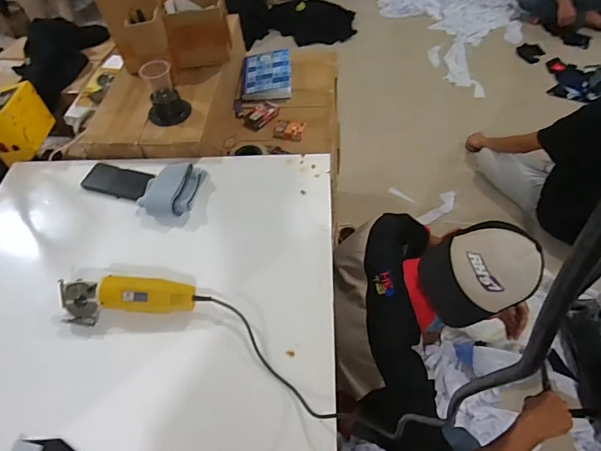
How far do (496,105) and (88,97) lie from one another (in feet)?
6.719

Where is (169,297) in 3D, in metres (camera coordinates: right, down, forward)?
(-0.237, 0.130, 0.742)

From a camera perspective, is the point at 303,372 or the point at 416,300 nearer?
the point at 303,372

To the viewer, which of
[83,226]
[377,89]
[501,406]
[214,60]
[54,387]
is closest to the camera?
[54,387]

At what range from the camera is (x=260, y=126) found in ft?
3.907

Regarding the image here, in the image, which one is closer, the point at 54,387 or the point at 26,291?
the point at 54,387

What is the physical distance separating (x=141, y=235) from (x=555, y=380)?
139.7cm

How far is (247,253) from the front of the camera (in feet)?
2.770

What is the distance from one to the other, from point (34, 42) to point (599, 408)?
7.065ft

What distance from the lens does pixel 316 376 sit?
2.229 ft

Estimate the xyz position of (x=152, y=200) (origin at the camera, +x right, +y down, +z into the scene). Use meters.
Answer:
(-0.312, -0.053, 0.867)

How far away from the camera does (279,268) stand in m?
0.813

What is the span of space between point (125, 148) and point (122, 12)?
1.092ft

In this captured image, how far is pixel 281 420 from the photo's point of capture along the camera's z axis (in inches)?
25.48

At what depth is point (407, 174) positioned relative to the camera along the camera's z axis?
82.23 inches

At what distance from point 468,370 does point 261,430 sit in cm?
100.8

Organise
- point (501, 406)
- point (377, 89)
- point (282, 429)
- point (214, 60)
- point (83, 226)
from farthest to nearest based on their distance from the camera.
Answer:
point (377, 89) > point (501, 406) > point (214, 60) > point (83, 226) > point (282, 429)

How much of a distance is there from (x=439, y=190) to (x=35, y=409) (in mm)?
1770

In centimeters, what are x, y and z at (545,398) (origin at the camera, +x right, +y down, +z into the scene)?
(51.9, 36.7, 87.5)

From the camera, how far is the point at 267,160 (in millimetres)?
977

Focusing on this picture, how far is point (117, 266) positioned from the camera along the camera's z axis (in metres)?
0.823

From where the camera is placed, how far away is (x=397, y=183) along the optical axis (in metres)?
2.094

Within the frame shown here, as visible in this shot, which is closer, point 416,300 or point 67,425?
point 67,425
